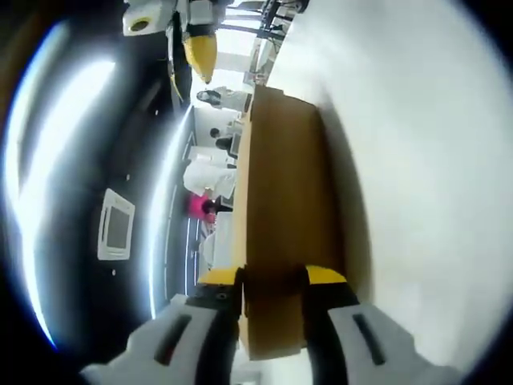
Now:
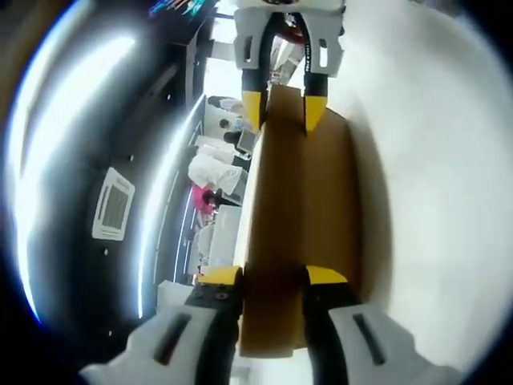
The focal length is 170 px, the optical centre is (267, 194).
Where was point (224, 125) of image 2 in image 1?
[215, 134]
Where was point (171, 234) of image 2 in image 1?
[177, 248]
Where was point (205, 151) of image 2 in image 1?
[199, 161]
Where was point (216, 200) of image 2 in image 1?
[216, 209]
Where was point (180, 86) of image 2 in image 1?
[167, 100]
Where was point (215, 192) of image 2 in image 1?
[214, 201]
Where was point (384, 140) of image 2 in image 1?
[352, 125]
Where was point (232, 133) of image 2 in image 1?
[223, 139]
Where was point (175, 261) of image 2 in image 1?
[185, 274]
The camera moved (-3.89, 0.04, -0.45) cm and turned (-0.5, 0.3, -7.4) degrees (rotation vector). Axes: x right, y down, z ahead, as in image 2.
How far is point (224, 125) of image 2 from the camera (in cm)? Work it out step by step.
Same point in image 1: (215, 134)
Lens distortion: too large to triangulate
Estimated depth ≈ 320.3 cm
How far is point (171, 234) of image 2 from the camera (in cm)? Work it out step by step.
Same point in image 1: (177, 248)
Lens distortion: too large to triangulate
Estimated depth ≈ 506.2 cm
